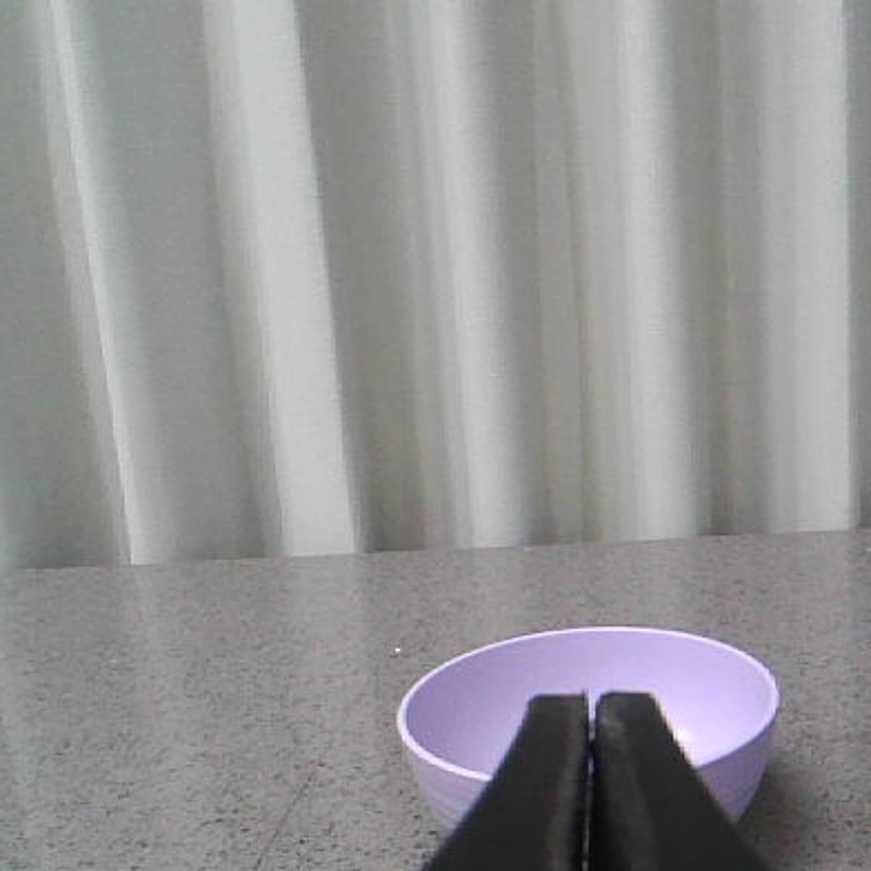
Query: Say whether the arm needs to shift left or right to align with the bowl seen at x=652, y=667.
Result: Right, as far as I can tell.
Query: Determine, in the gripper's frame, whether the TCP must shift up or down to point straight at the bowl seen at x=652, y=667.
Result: Shift down.
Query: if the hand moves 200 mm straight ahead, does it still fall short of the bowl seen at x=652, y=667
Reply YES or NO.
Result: YES
